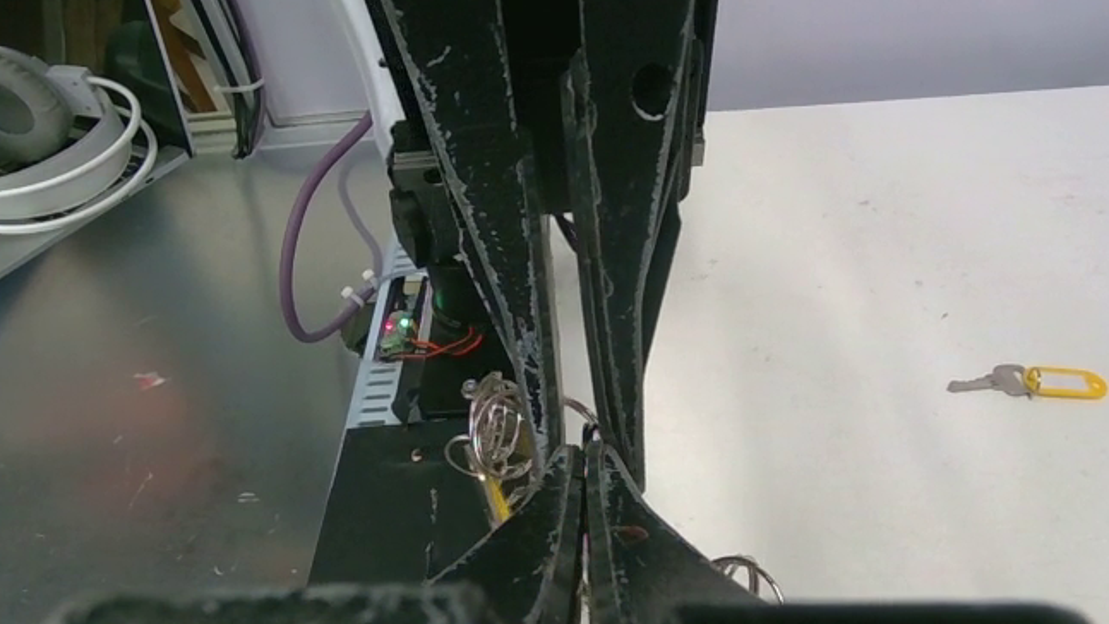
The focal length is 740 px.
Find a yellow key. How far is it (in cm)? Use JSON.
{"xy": [1079, 384], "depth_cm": 45.3}
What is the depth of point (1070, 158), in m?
0.61
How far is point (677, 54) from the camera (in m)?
0.13
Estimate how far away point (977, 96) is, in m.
0.69
